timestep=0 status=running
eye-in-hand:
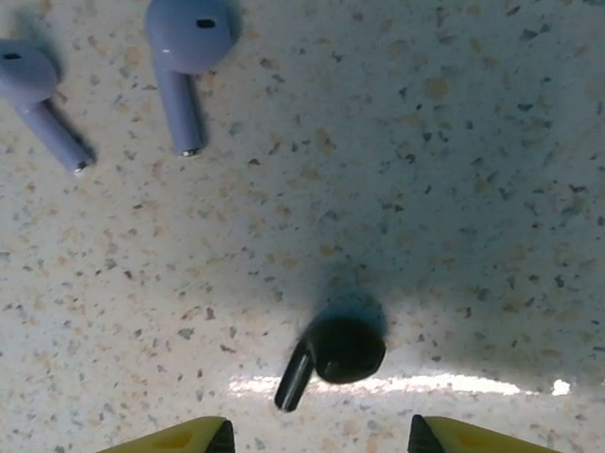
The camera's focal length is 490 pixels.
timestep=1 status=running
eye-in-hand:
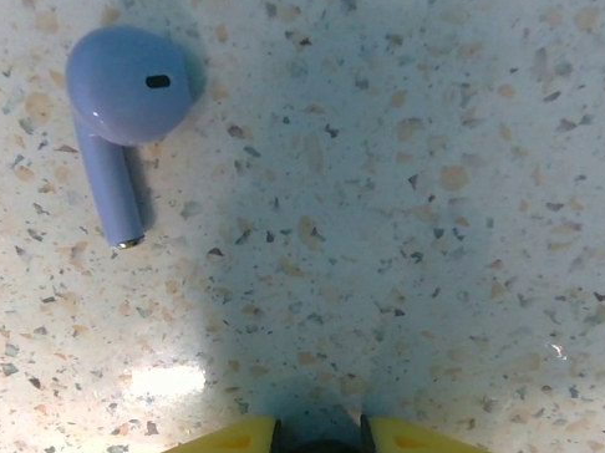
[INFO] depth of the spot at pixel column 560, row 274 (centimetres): 7.7
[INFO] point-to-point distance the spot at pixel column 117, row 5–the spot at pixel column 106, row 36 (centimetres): 1.0
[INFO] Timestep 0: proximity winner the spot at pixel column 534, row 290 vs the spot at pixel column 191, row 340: spot at pixel column 534, row 290
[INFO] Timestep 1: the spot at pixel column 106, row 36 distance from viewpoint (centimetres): 6.6
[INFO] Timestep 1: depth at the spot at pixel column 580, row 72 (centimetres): 6.9
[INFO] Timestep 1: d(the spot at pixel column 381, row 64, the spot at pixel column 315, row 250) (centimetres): 3.0
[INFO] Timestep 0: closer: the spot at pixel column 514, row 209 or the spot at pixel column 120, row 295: spot at pixel column 514, row 209
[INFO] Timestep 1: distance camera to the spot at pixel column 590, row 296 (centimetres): 7.8
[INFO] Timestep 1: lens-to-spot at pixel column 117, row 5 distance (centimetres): 7.4
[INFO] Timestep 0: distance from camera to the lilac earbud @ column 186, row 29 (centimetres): 9.5
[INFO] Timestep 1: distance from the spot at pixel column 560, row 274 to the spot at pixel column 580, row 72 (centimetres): 3.1
